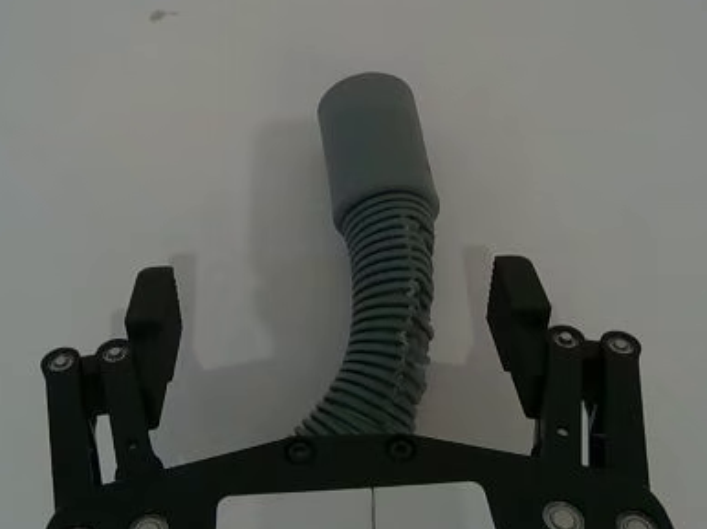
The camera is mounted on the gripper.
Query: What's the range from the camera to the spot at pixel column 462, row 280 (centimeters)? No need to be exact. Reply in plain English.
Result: The distance from the camera to the spot at pixel column 462, row 280 is 19 cm.
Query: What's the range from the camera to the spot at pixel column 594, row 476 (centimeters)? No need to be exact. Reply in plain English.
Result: The distance from the camera to the spot at pixel column 594, row 476 is 12 cm.
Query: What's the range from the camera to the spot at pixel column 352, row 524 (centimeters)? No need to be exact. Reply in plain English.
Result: The distance from the camera to the spot at pixel column 352, row 524 is 11 cm.
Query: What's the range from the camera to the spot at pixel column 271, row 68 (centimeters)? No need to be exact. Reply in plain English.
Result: The distance from the camera to the spot at pixel column 271, row 68 is 21 cm.
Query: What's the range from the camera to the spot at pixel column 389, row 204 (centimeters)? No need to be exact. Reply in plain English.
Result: The distance from the camera to the spot at pixel column 389, row 204 is 16 cm.
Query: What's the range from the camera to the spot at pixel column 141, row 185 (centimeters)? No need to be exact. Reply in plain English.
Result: The distance from the camera to the spot at pixel column 141, row 185 is 20 cm.
